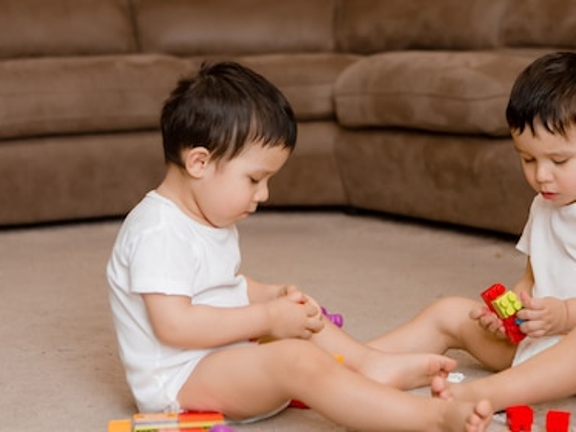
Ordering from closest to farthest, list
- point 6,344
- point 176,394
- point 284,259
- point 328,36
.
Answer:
point 176,394 → point 6,344 → point 284,259 → point 328,36

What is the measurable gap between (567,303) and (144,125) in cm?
222

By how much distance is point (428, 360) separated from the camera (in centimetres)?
200

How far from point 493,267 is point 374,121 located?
852mm

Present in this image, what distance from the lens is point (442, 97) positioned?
11.4 ft

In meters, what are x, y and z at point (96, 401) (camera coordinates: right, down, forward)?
(-0.31, 0.30, 2.02)

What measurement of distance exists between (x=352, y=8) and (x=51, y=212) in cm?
144

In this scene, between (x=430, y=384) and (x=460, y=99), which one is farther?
(x=460, y=99)

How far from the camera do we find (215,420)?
175 cm

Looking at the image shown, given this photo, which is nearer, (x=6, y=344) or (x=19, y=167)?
(x=6, y=344)

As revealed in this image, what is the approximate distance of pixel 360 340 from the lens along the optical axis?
7.77 feet

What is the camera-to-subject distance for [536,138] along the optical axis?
195 centimetres

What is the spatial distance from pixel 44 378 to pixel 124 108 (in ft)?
5.84

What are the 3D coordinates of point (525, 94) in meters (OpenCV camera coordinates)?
(0.37, -0.19, 1.94)

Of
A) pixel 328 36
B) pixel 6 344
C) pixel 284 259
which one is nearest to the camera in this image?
pixel 6 344

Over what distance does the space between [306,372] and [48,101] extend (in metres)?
2.23

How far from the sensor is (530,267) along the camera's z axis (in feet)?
7.00

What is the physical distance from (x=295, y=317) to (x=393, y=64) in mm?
2011

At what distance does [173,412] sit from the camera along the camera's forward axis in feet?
6.06

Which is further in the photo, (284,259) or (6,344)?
(284,259)

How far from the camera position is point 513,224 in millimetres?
3332

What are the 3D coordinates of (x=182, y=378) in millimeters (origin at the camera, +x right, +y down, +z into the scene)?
(-157, 243, 1859)

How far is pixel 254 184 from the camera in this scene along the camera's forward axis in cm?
186
